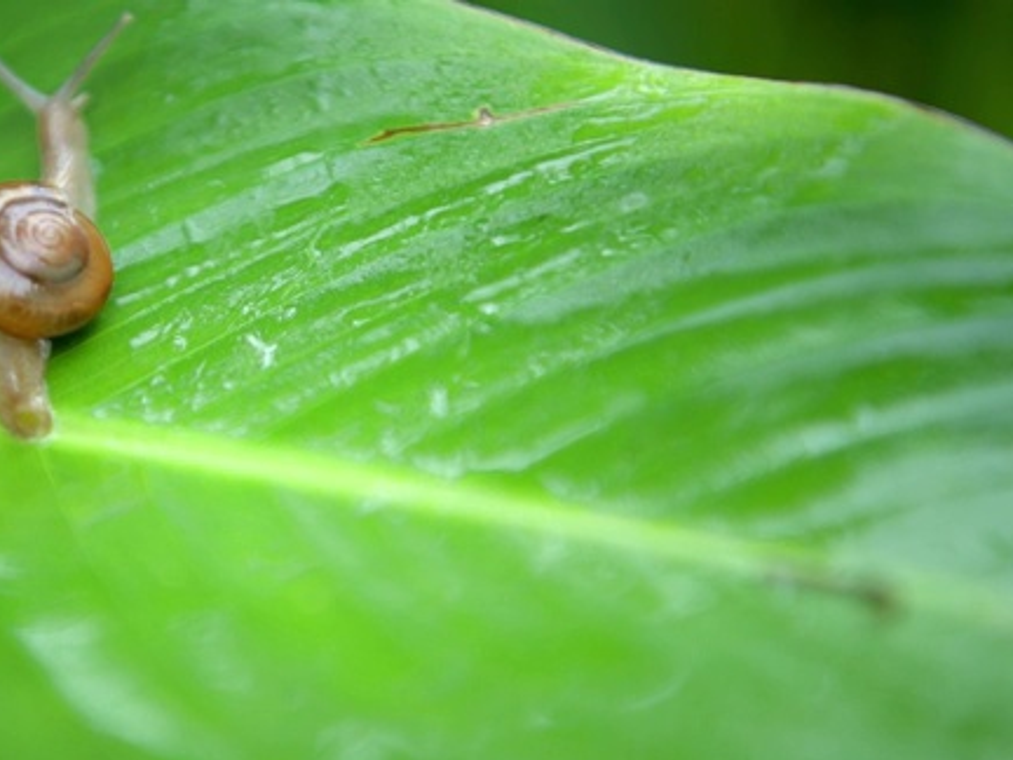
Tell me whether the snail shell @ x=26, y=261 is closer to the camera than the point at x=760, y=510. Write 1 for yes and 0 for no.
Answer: 0
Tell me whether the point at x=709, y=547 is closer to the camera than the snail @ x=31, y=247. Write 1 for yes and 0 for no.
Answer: 1
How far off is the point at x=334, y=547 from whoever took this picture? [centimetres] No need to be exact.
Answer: roughly 14 centimetres
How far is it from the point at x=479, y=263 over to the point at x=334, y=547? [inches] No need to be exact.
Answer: roughly 1 inch
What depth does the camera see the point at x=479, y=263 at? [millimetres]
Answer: roughly 155 millimetres
